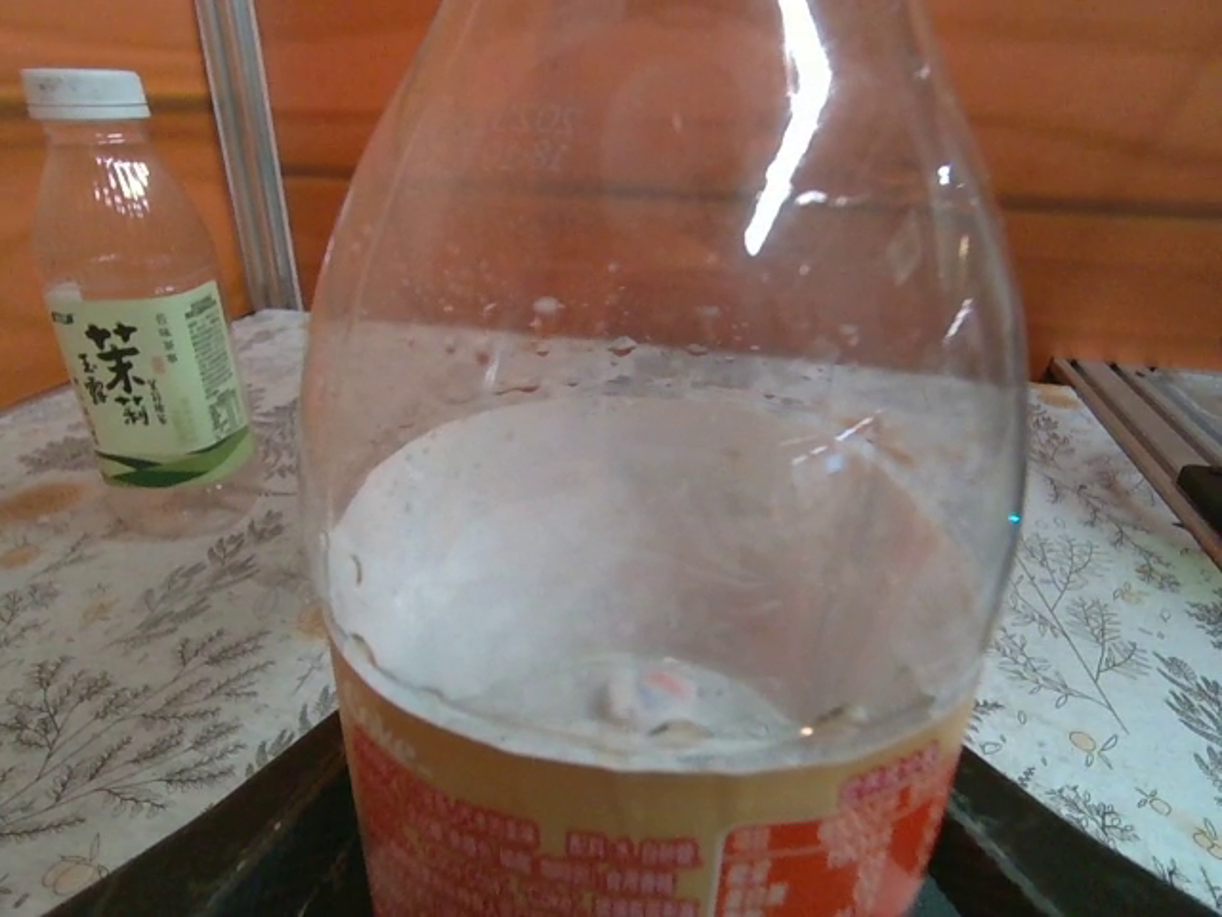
Prompt: What's the overall length of the bottle near (128,268), in mm?
Response: That's around 201 mm.

Prompt: From where this photo was taken, how far away is the bottle near (128,268), in mm?
Response: It's about 304 mm away.

Prompt: Distance of the bottle near (128,268) relative to the white cap near (58,94), in mm?
Response: About 66 mm.

Prompt: Distance of the white cap near (58,94) from the lens, in mm?
Response: Around 281 mm.

